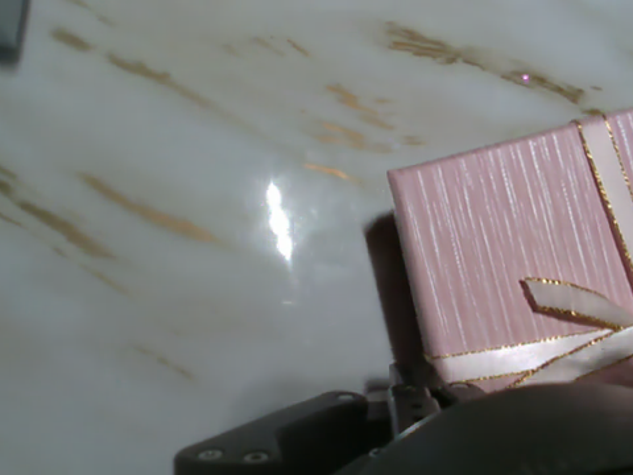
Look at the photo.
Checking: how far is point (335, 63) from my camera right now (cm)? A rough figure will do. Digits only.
29

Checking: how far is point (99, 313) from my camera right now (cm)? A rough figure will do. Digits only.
27

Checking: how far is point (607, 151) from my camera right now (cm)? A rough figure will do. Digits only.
20

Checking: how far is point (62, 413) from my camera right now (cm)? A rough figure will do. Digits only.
27

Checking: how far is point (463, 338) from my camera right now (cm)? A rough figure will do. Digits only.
20

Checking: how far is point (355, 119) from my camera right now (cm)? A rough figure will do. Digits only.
29

